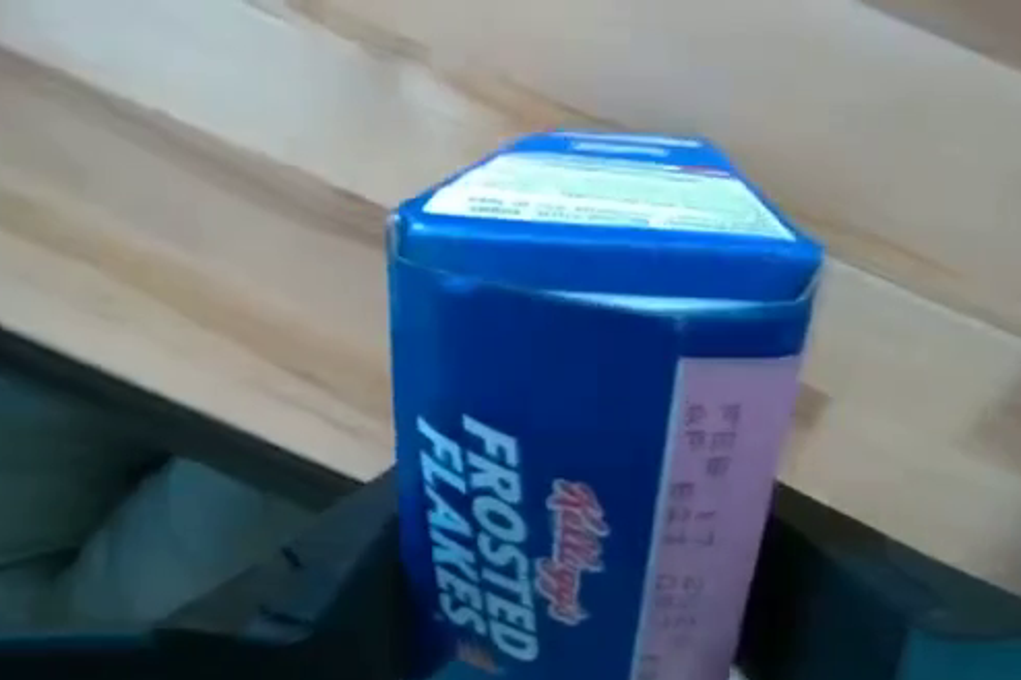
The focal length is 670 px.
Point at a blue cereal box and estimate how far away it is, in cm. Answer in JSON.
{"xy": [594, 435], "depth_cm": 6.2}
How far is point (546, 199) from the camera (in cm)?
6.8
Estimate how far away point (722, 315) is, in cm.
5.6
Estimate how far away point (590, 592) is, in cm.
7.0
